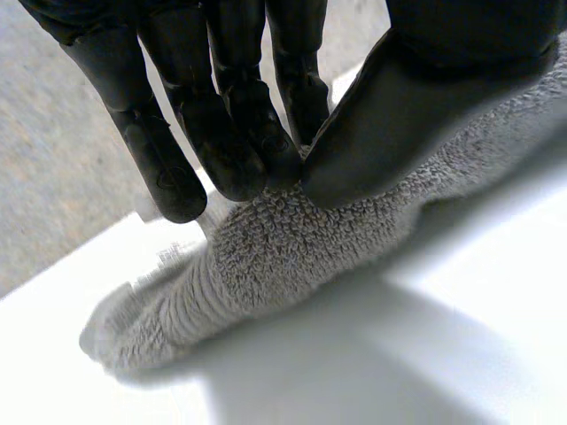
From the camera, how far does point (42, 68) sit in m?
0.511

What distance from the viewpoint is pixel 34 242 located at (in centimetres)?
54.0

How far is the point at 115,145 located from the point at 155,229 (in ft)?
0.610

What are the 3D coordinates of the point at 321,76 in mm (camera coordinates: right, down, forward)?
(78, -294, 732)

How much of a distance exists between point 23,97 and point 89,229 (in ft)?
0.708

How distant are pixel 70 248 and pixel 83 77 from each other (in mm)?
272

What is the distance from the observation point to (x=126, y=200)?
1.938 feet

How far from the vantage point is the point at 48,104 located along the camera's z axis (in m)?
0.521

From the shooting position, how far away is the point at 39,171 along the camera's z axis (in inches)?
20.82

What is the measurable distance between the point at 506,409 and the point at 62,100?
637 millimetres

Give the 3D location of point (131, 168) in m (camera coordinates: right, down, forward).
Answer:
(-0.260, -0.080, 0.589)

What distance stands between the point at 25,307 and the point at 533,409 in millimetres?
550

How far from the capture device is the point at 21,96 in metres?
0.505

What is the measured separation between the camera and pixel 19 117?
0.508 meters

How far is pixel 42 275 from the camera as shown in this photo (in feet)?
1.738

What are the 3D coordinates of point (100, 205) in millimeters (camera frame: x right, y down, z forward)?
(-305, -16, 575)

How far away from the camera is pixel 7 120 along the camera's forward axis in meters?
0.502

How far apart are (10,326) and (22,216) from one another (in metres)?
0.178
